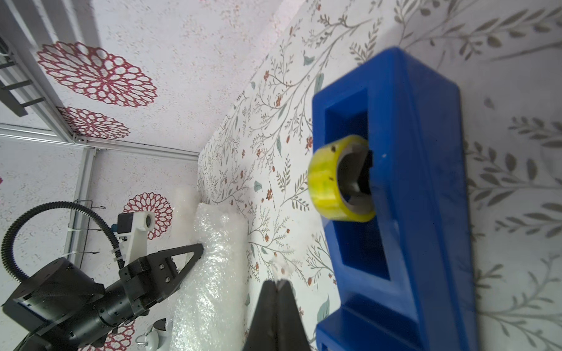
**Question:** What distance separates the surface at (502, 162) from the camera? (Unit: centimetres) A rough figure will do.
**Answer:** about 11 cm

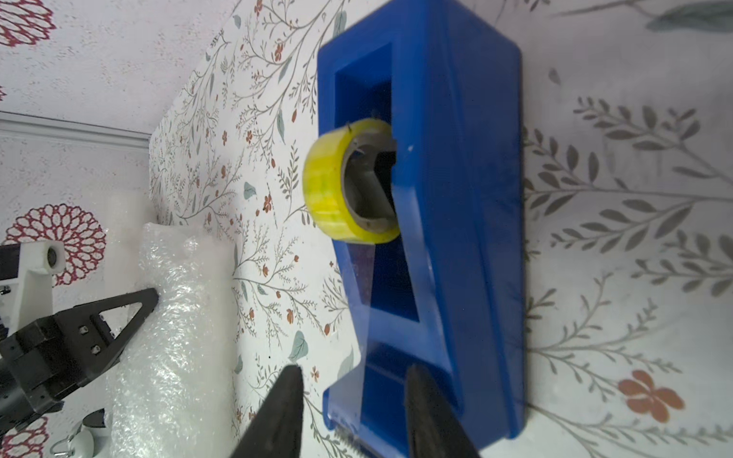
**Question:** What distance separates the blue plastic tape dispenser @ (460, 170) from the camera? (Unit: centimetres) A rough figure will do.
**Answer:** about 10 cm

